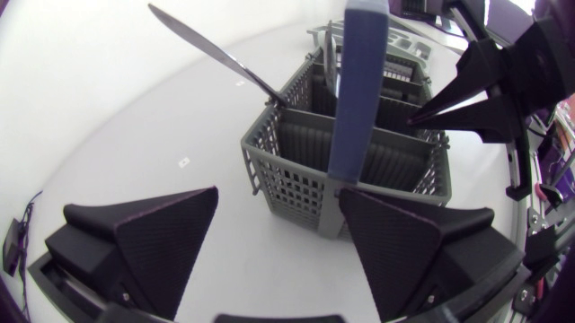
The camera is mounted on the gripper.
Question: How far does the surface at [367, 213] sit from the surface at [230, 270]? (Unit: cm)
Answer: It comes to 17.4 centimeters.

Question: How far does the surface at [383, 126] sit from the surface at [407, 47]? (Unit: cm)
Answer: It comes to 50.9 centimeters.

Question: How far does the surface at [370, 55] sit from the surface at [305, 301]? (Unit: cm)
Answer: It comes to 20.5 centimeters.

